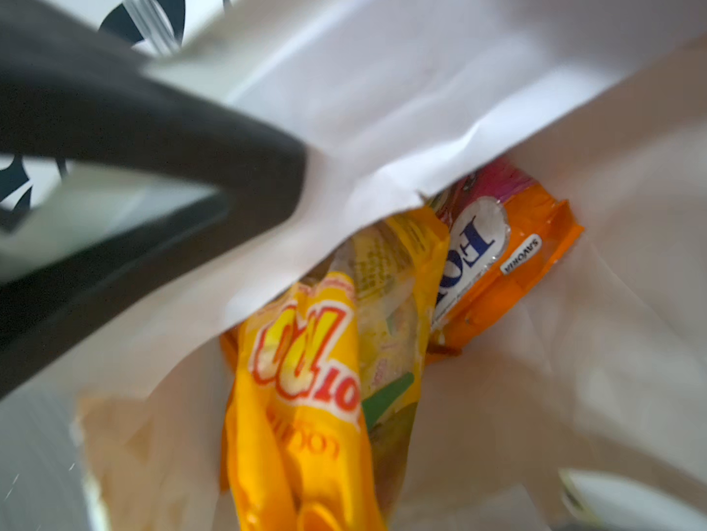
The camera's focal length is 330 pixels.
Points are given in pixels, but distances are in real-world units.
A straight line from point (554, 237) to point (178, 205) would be 17.0 centimetres long.
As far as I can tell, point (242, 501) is 5.5 centimetres from the camera.
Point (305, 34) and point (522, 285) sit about 16.1 centimetres from each other.
